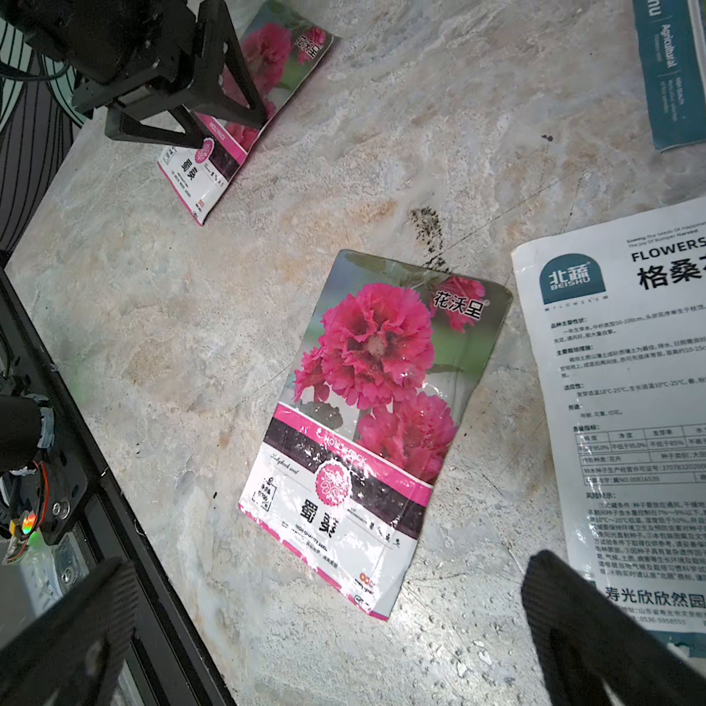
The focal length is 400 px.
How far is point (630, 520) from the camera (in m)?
0.166
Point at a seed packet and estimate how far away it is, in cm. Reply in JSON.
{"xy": [401, 334], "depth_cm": 23.1}
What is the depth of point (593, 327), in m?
0.187
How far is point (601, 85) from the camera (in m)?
0.210
